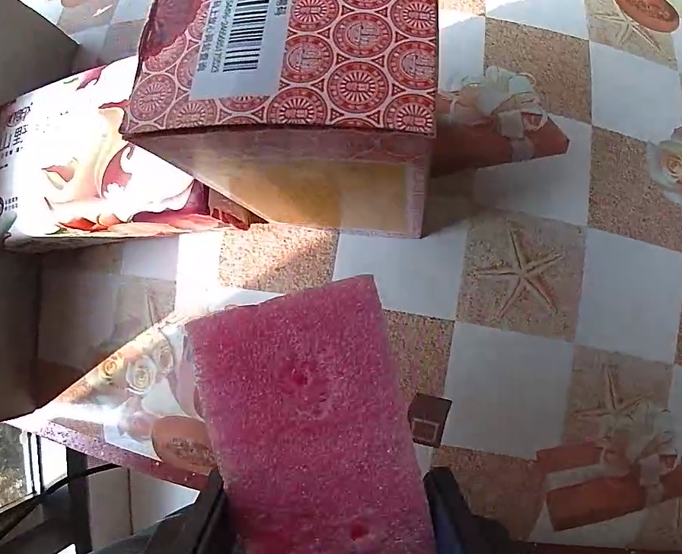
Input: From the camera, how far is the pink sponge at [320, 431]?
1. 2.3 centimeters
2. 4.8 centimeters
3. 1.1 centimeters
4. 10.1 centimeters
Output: 4
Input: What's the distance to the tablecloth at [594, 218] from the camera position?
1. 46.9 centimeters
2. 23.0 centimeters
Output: 2
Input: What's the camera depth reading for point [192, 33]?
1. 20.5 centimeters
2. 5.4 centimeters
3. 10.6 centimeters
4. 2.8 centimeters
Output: 3
